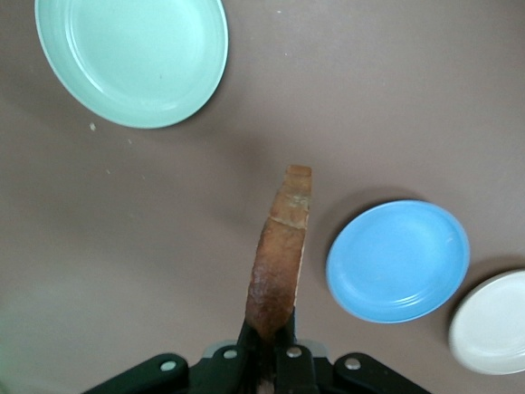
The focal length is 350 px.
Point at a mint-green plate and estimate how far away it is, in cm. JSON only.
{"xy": [133, 41], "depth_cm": 38.9}
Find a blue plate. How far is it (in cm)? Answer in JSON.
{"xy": [399, 258], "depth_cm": 50.9}
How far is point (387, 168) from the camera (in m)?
0.46
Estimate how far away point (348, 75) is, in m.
0.42
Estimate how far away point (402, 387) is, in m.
0.10
